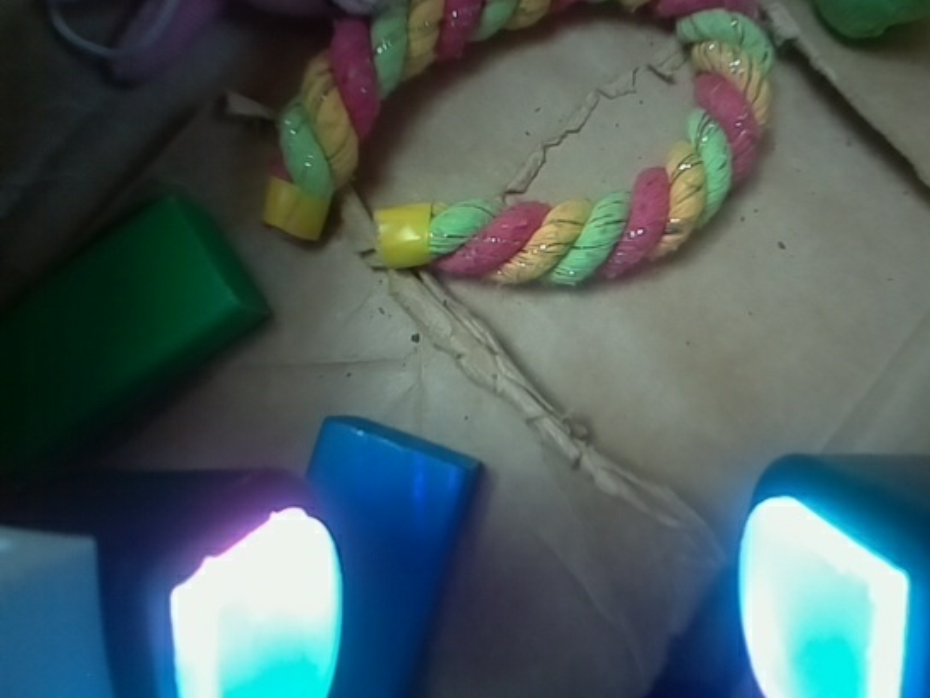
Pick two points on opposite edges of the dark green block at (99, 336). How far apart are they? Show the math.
Real size ≈ 3.6 cm
Edge pixels: (55, 275), (145, 400)
Apparent size = √((145 − 55)² + (400 − 275)²) = 154 px
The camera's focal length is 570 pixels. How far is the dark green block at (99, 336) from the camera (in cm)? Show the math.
Depth = focal length × real size / apparent size = 570 × 3.6 / 154 = 13.3 cm
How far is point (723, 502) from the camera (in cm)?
13.7
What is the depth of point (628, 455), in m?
0.14
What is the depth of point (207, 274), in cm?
12.6
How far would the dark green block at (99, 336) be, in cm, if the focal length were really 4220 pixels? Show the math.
Depth = focal length × real size / apparent size = 4220 × 3.6 / 154 = 98.6 cm
